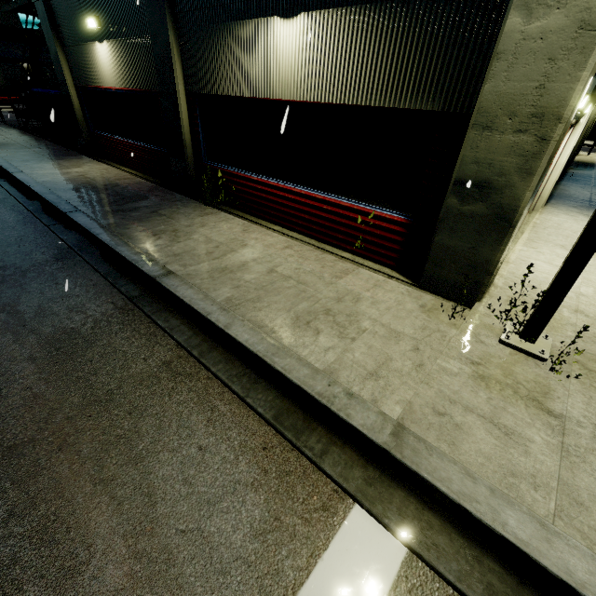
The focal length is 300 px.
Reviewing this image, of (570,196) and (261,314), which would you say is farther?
(570,196)

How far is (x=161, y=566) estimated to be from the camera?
6.78 ft

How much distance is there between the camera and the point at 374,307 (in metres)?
4.40

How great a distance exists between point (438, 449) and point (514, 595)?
36.7 inches

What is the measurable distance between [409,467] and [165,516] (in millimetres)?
1978

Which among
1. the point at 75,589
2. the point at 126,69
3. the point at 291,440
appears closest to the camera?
the point at 75,589

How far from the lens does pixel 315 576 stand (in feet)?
6.79

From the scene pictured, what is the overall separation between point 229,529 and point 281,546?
41 cm

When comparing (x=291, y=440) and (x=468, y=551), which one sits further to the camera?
(x=291, y=440)

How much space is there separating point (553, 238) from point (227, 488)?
9028 millimetres

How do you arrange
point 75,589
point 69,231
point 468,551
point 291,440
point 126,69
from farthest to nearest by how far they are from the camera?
1. point 126,69
2. point 69,231
3. point 291,440
4. point 468,551
5. point 75,589

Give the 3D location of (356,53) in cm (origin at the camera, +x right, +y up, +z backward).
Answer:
(91, 382, -466)

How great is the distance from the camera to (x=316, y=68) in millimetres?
5168

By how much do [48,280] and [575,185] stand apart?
19508 millimetres

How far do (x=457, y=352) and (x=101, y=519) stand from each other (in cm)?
389

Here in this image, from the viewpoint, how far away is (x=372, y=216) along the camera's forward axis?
18.0 ft

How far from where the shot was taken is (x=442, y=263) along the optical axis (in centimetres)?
481

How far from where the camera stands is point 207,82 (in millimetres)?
7000

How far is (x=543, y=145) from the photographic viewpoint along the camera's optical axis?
11.5 feet

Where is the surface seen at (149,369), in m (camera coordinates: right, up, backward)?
(-1.75, -0.84, -3.52)

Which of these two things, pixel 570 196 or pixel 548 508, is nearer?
pixel 548 508

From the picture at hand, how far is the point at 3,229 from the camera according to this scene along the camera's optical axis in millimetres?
6531

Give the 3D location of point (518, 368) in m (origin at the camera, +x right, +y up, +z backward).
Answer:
(2.61, -0.83, -3.53)
